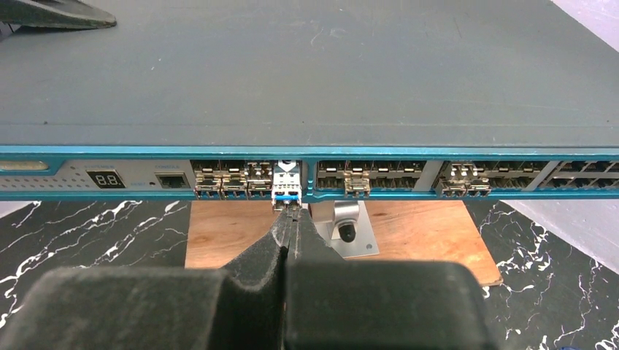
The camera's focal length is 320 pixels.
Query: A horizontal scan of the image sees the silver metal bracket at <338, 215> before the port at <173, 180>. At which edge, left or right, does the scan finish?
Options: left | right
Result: left
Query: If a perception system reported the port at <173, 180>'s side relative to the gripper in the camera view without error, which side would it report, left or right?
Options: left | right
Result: left
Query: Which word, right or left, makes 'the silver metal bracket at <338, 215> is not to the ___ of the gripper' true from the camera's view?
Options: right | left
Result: left
